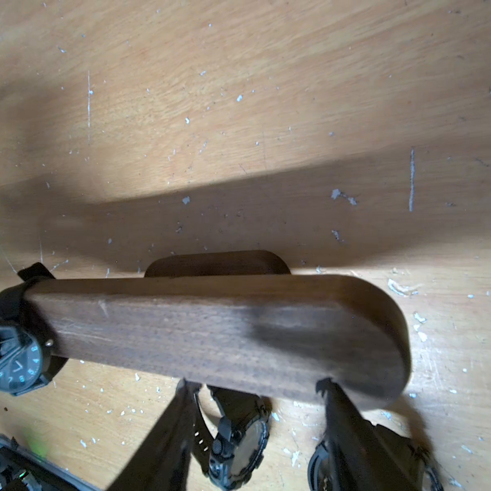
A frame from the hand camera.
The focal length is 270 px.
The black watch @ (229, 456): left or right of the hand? Left.
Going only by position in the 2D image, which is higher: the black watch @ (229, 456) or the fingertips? The fingertips.
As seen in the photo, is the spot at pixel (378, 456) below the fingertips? Yes.
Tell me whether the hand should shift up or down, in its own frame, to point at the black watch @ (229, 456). Down.
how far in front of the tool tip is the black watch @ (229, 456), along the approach 3.6 centimetres.
